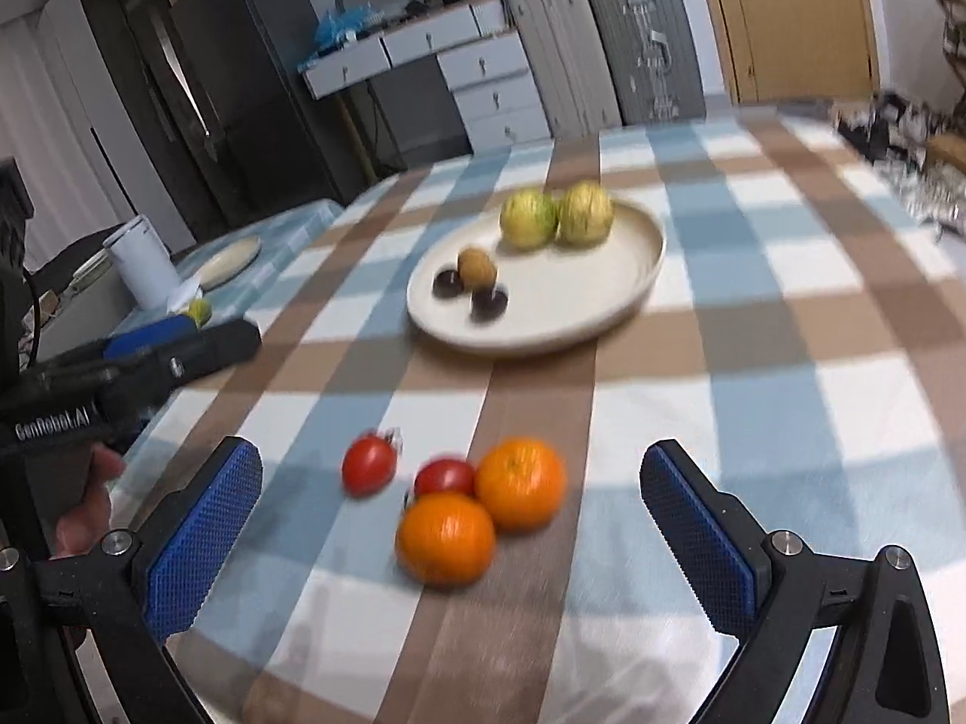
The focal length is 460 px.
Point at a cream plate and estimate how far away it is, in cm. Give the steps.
Location: (565, 294)
Edge pixels: (406, 294), (658, 269)
Size in the image = √((658 - 406)² + (294 - 269)²) = 253 px
True size ≈ 19.4 cm
Depth = focal length × true size / size in the image = 460 × 19.4 / 253 = 35.3 cm
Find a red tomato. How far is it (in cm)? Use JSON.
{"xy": [369, 463], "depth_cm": 24.2}
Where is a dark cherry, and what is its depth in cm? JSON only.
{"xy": [448, 283], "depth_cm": 37.2}
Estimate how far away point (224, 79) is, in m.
2.168
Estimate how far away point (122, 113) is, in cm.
247.9
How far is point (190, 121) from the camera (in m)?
2.417
